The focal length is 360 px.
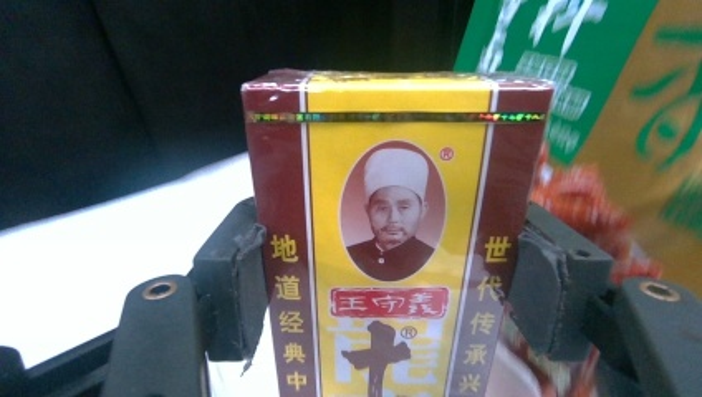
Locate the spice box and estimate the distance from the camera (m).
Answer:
(389, 224), 0.080 m

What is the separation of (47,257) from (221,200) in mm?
128

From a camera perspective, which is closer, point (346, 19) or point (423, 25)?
point (346, 19)

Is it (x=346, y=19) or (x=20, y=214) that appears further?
(x=346, y=19)

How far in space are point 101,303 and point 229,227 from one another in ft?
0.656

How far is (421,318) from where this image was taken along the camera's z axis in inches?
3.49

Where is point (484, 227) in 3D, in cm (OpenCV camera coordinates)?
(3.0, 0.7, 8.0)

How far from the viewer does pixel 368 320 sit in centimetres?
8.9

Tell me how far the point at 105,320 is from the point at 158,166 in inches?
38.21

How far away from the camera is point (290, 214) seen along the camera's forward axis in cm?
8.0

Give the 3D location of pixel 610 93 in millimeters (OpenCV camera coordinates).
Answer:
(98, -39, 134)

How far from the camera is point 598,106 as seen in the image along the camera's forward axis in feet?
0.456

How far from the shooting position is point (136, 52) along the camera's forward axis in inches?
35.89

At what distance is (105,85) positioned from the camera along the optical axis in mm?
904

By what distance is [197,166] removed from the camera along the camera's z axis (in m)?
1.137

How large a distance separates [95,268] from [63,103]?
2.818 feet

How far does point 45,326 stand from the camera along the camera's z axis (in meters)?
0.211
